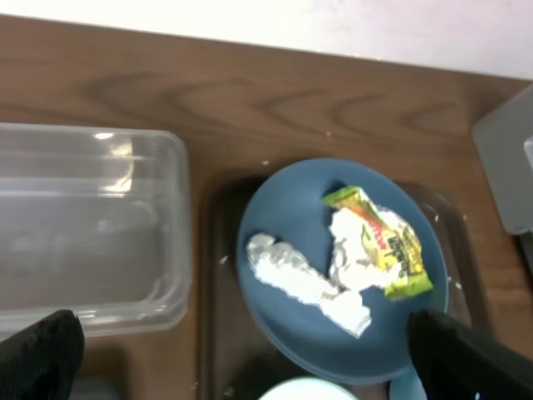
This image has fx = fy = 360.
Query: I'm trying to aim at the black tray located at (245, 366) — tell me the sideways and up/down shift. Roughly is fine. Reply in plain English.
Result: 0 centimeters right and 20 centimeters down in the gripper's own frame.
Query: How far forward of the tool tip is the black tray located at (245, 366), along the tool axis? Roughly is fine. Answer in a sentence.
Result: It's 15 centimeters.
